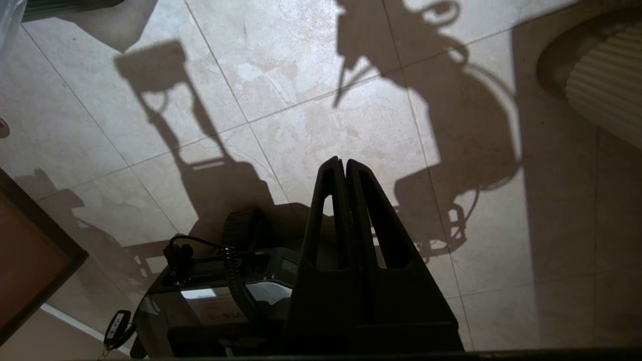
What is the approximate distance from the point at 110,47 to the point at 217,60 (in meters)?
0.200

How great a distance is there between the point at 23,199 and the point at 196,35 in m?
0.619

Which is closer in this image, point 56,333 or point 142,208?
point 142,208

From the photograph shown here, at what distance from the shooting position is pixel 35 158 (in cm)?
72.9

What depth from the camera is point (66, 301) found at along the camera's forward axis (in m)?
1.000

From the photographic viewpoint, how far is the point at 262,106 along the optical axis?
2.030 ft

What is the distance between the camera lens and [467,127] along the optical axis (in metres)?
0.607

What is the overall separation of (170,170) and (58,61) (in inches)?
11.07

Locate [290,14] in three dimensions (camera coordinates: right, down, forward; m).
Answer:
(-0.052, -0.277, 0.532)

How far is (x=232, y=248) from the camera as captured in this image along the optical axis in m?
0.494

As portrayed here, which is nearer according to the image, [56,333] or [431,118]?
[431,118]

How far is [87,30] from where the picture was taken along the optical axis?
0.574 m

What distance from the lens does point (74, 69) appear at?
2.012 ft

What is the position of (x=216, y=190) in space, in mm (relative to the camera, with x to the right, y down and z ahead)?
(-239, 19, 733)

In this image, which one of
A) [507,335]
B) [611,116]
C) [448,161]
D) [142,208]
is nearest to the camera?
[611,116]

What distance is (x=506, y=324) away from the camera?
0.895 metres

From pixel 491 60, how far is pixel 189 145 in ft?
1.944

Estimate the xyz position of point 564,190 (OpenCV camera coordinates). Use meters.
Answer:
(0.498, 0.016, 0.659)

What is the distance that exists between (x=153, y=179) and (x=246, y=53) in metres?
0.368

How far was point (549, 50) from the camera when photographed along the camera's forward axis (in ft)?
1.670

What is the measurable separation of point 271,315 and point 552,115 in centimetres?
60.8

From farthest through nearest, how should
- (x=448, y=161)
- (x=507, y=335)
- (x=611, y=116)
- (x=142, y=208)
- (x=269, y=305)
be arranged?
(x=507, y=335) → (x=142, y=208) → (x=448, y=161) → (x=269, y=305) → (x=611, y=116)

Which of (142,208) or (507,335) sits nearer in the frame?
(142,208)
